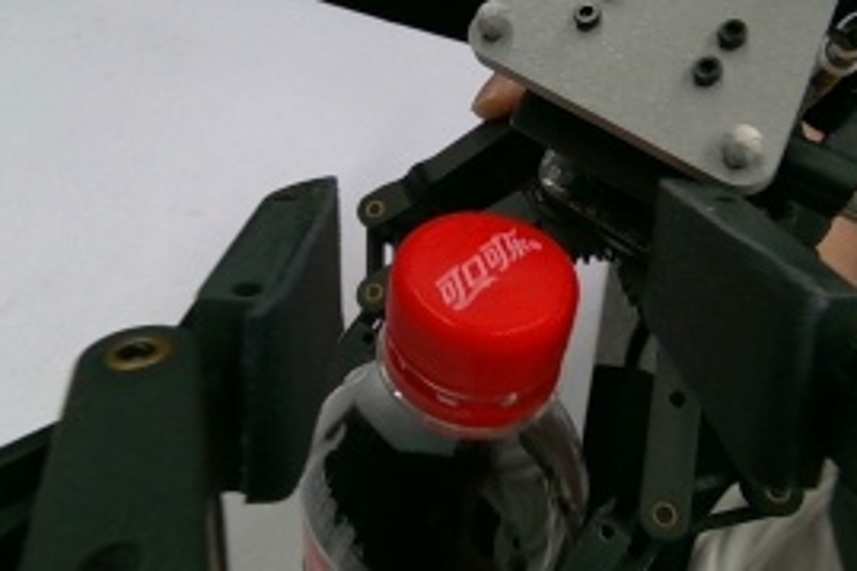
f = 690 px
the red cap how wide about 2.8 cm
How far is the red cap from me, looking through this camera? about 10.9 cm
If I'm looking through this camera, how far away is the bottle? about 12.3 cm
